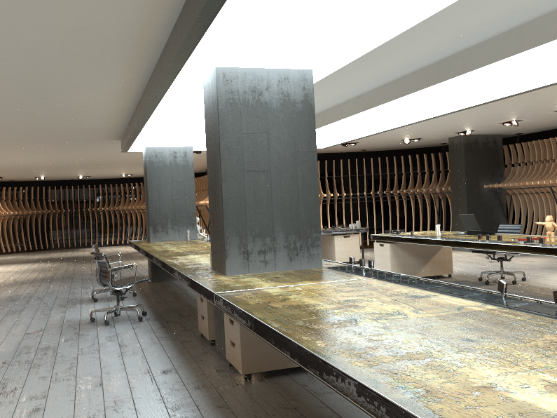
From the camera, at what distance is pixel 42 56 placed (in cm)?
571

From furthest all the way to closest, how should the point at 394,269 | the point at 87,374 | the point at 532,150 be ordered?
1. the point at 532,150
2. the point at 394,269
3. the point at 87,374

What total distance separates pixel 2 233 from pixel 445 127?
2060 centimetres

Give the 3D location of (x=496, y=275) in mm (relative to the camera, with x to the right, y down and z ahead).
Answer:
(3542, 1088, 9967)

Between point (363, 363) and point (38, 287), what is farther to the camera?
point (38, 287)

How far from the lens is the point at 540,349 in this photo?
2265 mm

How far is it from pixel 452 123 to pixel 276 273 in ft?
26.6

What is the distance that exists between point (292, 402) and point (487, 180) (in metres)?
11.8

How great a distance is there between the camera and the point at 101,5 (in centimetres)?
437

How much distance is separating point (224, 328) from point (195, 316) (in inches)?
92.1

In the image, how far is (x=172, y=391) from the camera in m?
4.62

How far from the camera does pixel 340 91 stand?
26.5ft

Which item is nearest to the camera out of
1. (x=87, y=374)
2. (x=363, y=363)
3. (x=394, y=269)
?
(x=363, y=363)

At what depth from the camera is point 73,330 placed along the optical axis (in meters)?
7.29

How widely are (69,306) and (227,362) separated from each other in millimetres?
4647

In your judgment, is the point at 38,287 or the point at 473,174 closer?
the point at 38,287

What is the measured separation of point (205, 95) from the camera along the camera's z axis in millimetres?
5835

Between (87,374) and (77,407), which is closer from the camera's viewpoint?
(77,407)

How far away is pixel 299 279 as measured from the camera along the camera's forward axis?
481cm

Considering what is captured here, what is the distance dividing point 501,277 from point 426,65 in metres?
4.04

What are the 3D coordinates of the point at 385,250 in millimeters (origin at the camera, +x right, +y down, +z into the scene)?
(1714, 665, 9869)

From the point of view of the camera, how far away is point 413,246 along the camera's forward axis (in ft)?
32.3

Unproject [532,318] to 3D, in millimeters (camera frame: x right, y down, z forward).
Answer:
(1170, 506, 2826)
